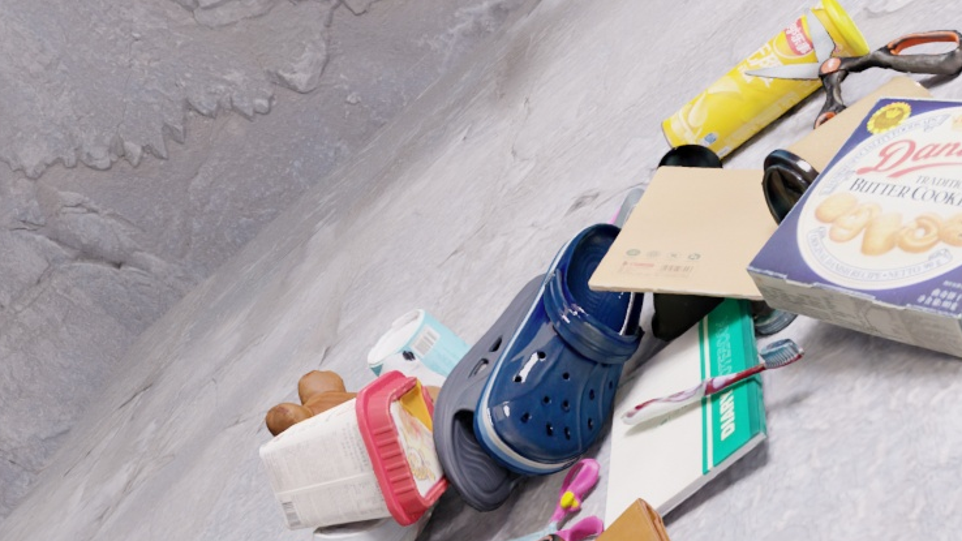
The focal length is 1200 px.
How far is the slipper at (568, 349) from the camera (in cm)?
98.6
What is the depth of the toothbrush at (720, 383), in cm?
87.4
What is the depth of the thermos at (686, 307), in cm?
109.0
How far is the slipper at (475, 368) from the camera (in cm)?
105.6
